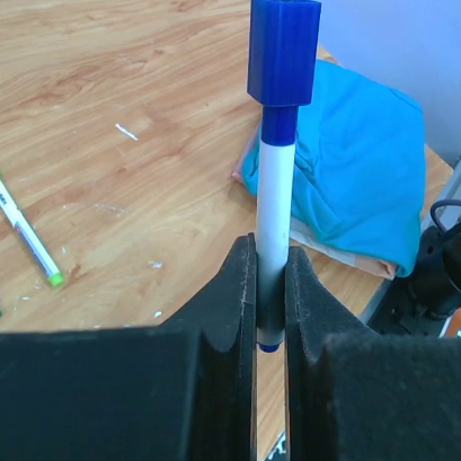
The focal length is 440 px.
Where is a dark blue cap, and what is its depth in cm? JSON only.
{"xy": [284, 24], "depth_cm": 9.2}
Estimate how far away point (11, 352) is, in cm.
3.4
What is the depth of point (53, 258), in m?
0.341
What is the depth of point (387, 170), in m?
0.541
